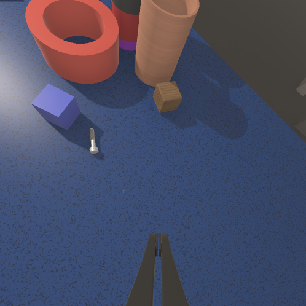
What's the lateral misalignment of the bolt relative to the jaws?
From here, 9.2 centimeters left.
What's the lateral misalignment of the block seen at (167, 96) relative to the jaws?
From here, 1.2 centimeters right.
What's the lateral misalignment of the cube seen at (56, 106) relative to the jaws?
From here, 12.6 centimeters left.
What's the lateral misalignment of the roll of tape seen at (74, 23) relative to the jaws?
From here, 13.4 centimeters left.
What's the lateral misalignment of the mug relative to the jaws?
From here, 0.5 centimeters right.
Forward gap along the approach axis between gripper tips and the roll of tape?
15.5 centimeters more.
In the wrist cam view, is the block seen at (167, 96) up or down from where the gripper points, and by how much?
Offset is 14.6 centimeters up.
